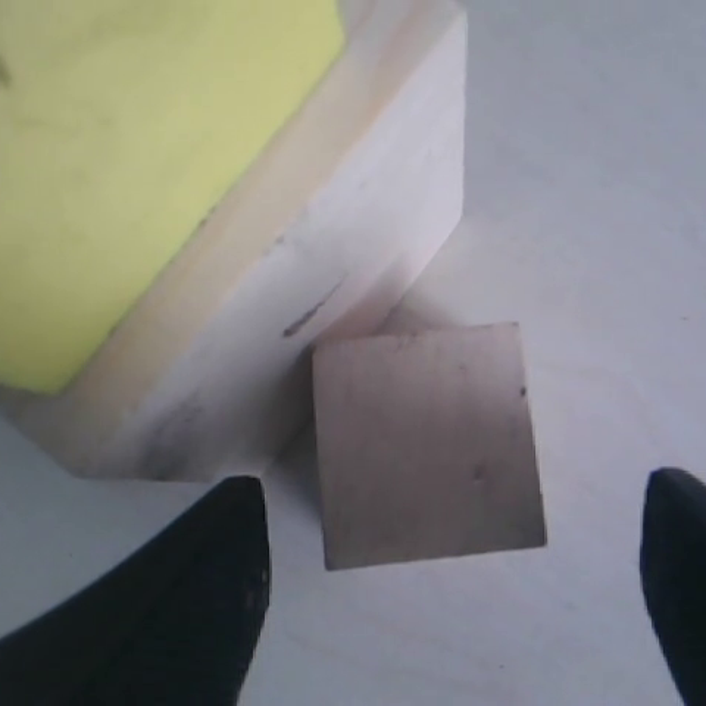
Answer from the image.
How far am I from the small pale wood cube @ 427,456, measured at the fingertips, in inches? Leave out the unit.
0.5
